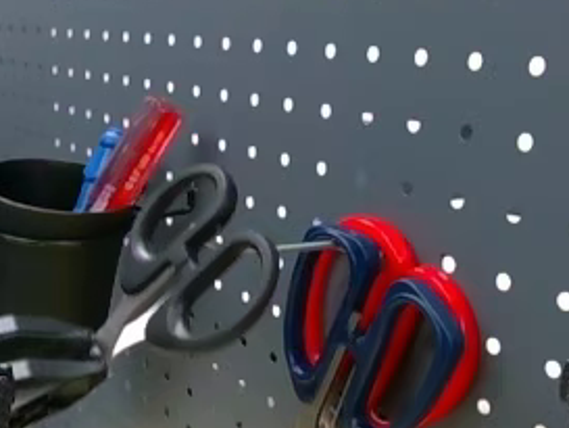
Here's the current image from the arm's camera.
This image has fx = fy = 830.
Which one is closer to the lens, the spot at <488, 46> or the spot at <209, 381>, in this image?
=> spot at <488, 46>
Estimate depth: the spot at <111, 115>. In centimetres, please. Just the number.
=> 48.0
Estimate depth: the spot at <444, 147>. In centimetres, please. Just the number.
=> 29.5
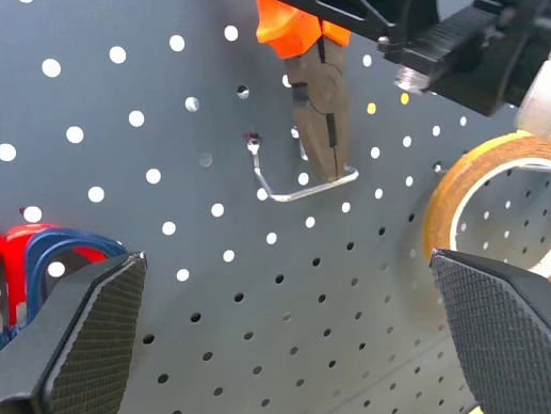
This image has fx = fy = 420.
Which one is closer to the lens, the spot at <468, 366> or the spot at <333, 409>, in this image?
=> spot at <468, 366>
Estimate depth: the spot at <0, 79>. In centimetres, please. Just the number.
=> 13.6
Estimate depth: the spot at <269, 225>. In centimetres, please. Just the number.
=> 20.1
